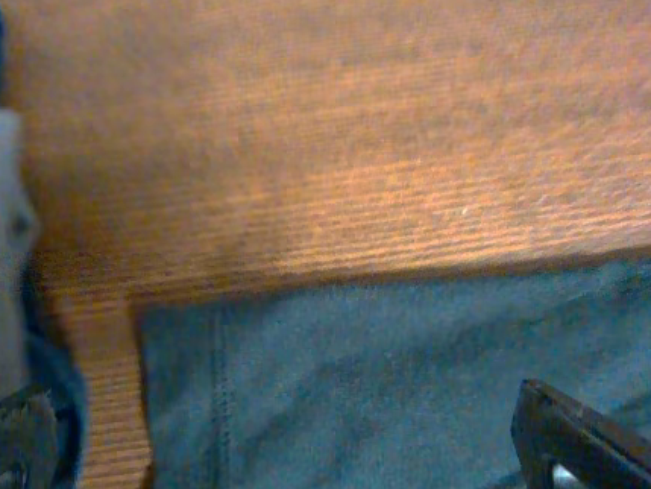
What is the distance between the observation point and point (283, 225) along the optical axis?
0.155m

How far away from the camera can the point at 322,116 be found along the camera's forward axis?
15.7 centimetres

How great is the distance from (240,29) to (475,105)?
3.13 inches

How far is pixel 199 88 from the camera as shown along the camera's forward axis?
0.157 metres

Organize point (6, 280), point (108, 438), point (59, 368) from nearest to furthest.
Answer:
1. point (6, 280)
2. point (59, 368)
3. point (108, 438)

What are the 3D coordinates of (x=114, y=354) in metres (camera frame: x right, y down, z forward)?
(-0.067, 0.035, 0.152)

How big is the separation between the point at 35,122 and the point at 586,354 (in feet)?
0.623

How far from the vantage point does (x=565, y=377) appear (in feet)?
0.510

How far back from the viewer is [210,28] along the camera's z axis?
15.8cm

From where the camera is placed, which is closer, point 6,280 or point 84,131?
point 6,280

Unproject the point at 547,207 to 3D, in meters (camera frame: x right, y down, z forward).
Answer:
(0.068, -0.012, 0.157)

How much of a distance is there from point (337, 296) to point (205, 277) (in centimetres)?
4.2

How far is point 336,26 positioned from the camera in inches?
6.26

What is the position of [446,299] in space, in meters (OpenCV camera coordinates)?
(0.037, 0.017, 0.155)

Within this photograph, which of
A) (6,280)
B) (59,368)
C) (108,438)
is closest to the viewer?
(6,280)

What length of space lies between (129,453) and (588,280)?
152 mm

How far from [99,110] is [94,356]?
80 millimetres

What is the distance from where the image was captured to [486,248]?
0.513 ft

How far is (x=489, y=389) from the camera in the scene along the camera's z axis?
155 mm

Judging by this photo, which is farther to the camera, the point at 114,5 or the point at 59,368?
the point at 114,5

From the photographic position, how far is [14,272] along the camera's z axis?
0.329 feet

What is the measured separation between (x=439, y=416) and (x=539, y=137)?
92 millimetres

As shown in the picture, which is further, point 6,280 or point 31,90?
point 31,90
